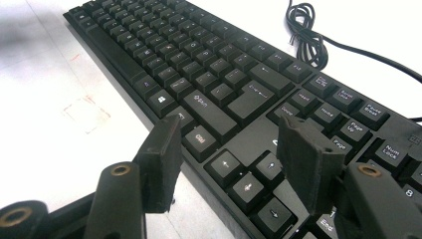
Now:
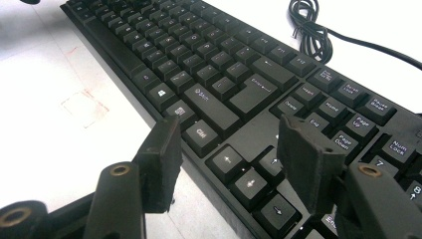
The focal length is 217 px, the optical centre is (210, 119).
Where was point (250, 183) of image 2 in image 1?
[247, 187]
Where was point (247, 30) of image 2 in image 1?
[245, 37]
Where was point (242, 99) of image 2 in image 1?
[240, 104]
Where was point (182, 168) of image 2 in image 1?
[182, 173]
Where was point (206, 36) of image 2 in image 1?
[205, 43]
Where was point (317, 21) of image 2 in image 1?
[313, 28]
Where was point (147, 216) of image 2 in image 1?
[148, 218]
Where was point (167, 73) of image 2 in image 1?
[167, 80]
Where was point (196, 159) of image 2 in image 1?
[195, 164]
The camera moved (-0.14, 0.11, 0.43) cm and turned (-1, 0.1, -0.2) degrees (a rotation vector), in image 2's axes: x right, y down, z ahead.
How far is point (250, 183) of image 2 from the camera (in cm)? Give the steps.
Match in image 1: (247, 187)
Lens distortion: small
Corrected for the turn = (247, 187) rotated by (1, -0.1, 0.2) degrees = (246, 183)
Parallax in x = 246 - 250 = -4 px, too small to triangulate
Depth ≈ 11.8 cm
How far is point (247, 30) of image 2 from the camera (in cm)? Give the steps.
Match in image 1: (245, 37)
Lens distortion: small
Corrected for the turn = (245, 37) rotated by (1, -0.1, 0.2) degrees = (245, 33)
Parallax in y = 33 - 30 = 3 px, too small to triangulate
Depth ≈ 19.8 cm
